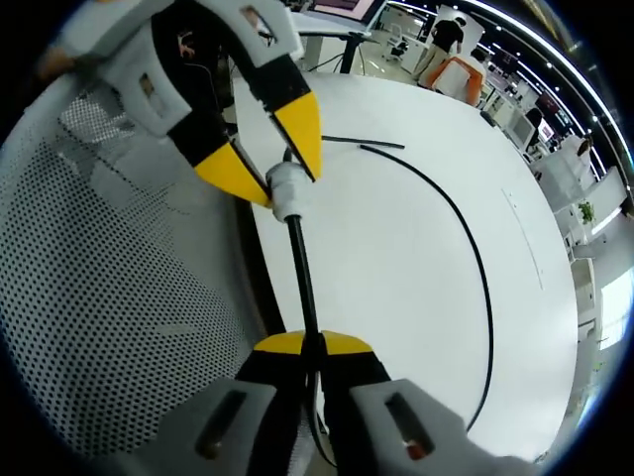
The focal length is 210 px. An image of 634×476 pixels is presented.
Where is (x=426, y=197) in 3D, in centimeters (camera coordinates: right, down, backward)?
(16.6, -6.5, -28.3)

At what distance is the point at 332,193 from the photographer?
10.02 inches

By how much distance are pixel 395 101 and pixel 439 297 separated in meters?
0.47

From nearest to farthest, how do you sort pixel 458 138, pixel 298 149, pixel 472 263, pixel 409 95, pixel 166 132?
pixel 166 132
pixel 298 149
pixel 472 263
pixel 458 138
pixel 409 95

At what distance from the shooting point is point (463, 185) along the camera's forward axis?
1.054ft

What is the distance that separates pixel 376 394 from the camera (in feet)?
0.17

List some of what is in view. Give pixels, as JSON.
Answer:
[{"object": "black cable", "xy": [301, 268]}]

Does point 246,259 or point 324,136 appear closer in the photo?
point 246,259

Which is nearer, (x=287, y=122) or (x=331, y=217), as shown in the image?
(x=287, y=122)

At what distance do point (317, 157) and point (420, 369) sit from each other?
23.4 centimetres

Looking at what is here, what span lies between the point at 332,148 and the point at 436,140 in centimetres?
26.8

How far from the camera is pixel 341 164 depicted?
0.28m

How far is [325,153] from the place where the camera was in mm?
284

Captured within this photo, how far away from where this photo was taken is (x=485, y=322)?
8.50 inches

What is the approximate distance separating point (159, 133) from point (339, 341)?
0.414ft

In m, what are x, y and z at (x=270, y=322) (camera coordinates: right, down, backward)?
(-0.046, 0.081, -0.193)

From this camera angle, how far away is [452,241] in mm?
259

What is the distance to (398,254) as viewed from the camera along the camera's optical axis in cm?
23.5
